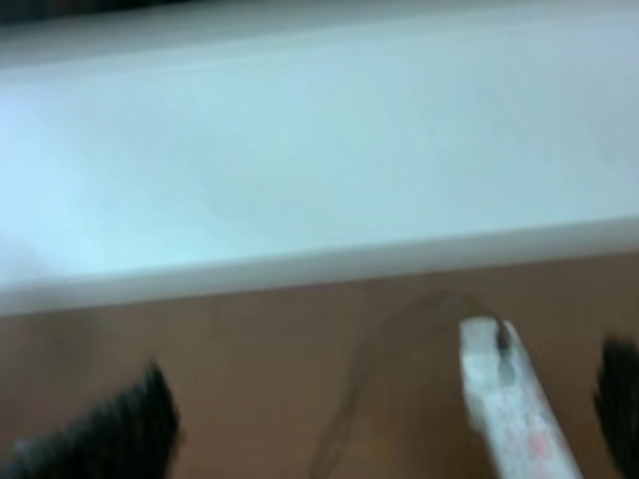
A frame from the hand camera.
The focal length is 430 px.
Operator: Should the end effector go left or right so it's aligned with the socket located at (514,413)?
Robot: Right
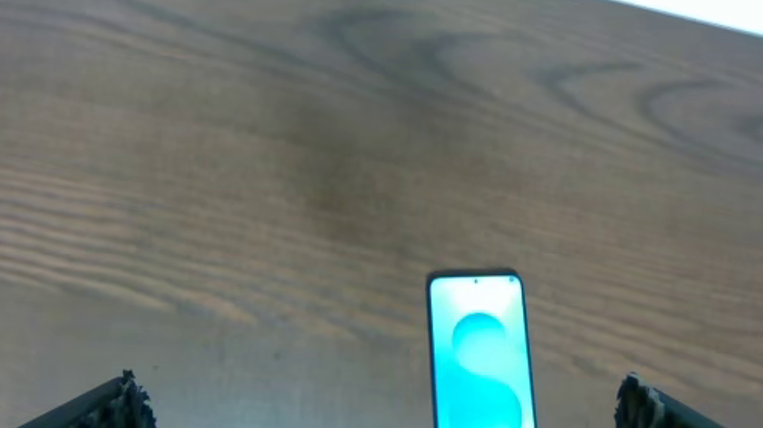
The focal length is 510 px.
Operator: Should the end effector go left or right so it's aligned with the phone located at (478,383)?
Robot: Right
